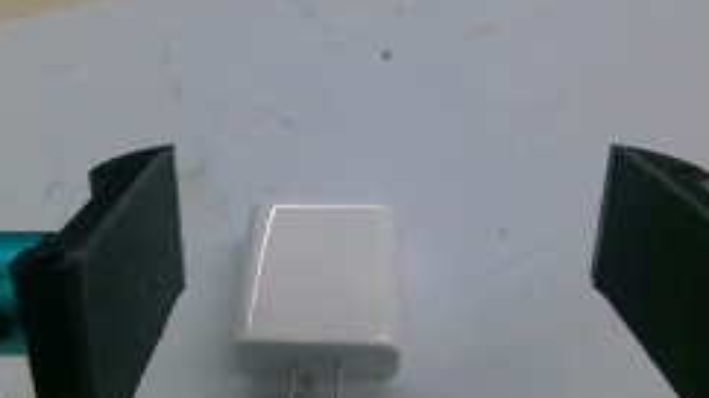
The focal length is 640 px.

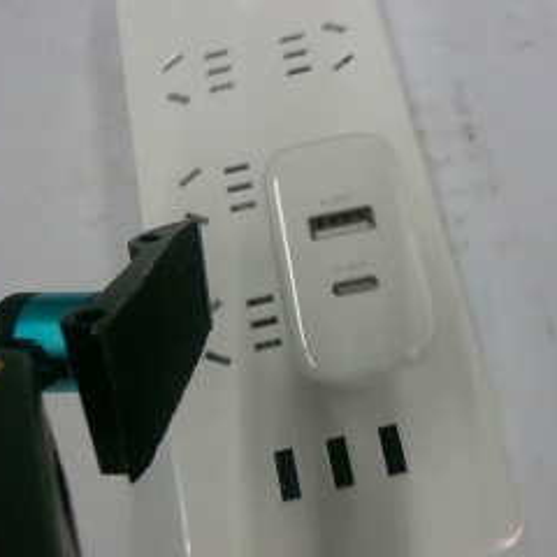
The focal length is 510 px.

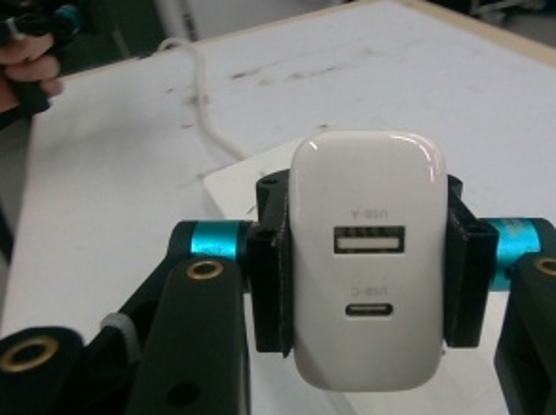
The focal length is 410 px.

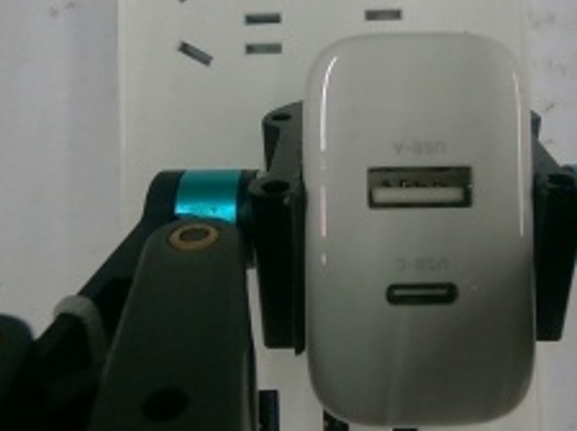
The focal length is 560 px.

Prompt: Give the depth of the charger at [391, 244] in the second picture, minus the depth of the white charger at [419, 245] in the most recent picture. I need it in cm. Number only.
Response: 6.5

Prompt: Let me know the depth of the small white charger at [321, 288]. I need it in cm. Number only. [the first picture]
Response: 18.2

